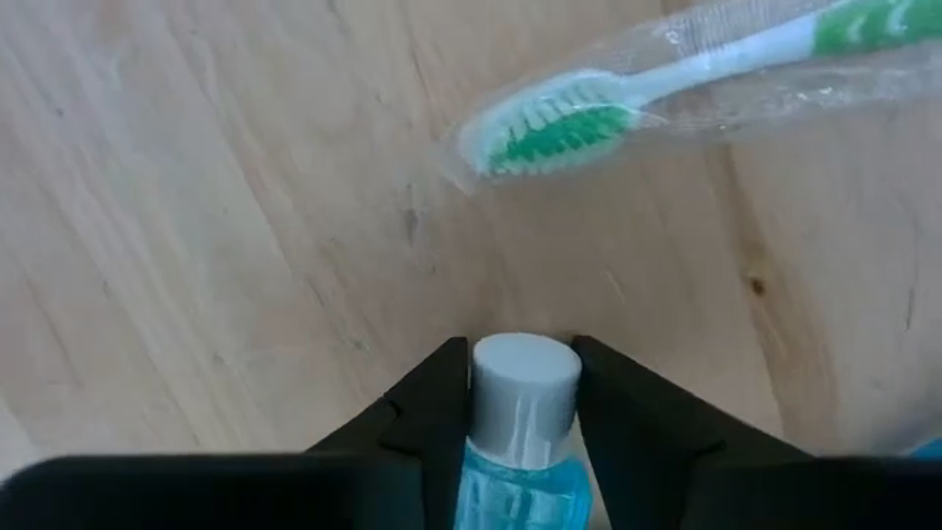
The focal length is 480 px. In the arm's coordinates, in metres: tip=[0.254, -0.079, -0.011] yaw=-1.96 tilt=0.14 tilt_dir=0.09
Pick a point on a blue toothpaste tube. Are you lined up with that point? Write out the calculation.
Blue toothpaste tube: pixel (523, 429)
Going straight down, the gripper lands at: (518, 352)
Gap right in the image ~ 0.000 m
Gap up in the image ~ -0.006 m
Image right, in the arm's axes = (cos(yaw), sin(yaw)) = (cos(-1.96), sin(-1.96)) = (-0.379, -0.925)
Image up, in the arm's axes = (-sin(yaw), cos(yaw)) = (0.925, -0.379)
Move = gap right * image right + gap up * image up = 0.000 * (-0.379, -0.925) + (-0.006) * (0.925, -0.379) = (-0.006, 0.002) m
Goal = tip + move = (0.254, -0.079) + (-0.006, 0.002) = (0.248, -0.077) m
Distance to move = sqrt((-0.006)**2 + 0.002**2) = 0.006 m
Lined up (within 0.02 m)? 0.006 < 0.02, so yes
